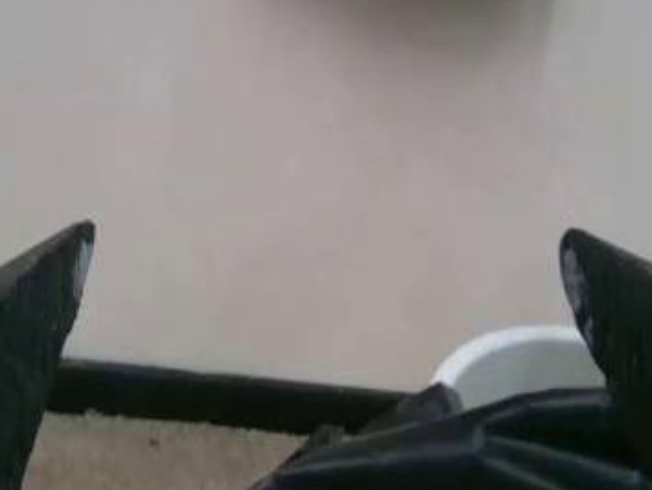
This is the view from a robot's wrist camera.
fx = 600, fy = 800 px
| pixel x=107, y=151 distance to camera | 57.2 cm |
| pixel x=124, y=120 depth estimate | 56.5 cm |
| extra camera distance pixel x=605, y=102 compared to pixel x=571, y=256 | 50.0 cm |
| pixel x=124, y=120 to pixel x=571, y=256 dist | 51.1 cm |
